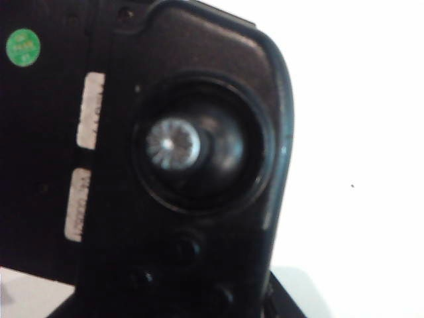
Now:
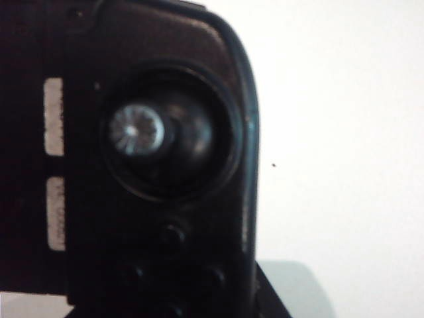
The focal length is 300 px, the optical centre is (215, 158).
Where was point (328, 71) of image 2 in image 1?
out of view
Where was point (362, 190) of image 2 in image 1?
out of view
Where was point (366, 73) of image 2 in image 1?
out of view
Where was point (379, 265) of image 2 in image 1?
out of view
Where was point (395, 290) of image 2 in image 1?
out of view
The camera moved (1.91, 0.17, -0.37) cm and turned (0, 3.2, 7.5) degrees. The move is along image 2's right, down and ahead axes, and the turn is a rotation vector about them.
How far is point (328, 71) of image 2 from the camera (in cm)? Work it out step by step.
Same point in image 1: out of view, so can't triangulate
Estimated depth ≈ 9.5 cm
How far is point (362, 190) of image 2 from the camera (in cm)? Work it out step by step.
Same point in image 1: out of view, so can't triangulate
Estimated depth ≈ 10.3 cm
